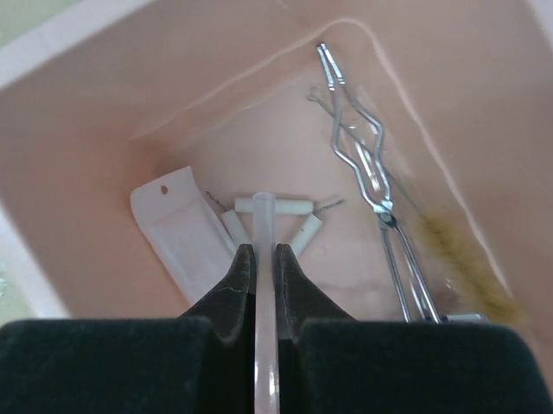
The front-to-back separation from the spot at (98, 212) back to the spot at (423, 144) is 65 mm.
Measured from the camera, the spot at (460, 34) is 174 mm away.
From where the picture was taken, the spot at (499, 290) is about 242 mm away.
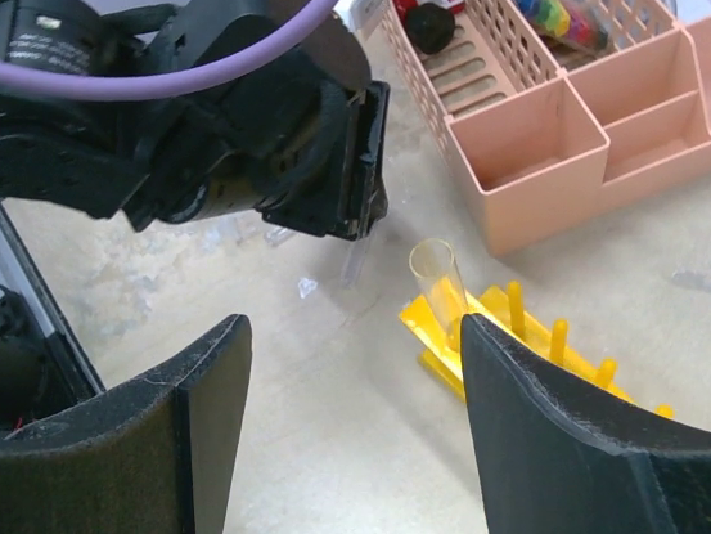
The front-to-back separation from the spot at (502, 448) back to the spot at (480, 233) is 305 mm.
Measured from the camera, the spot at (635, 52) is 359 mm away.
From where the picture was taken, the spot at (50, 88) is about 189 mm away.
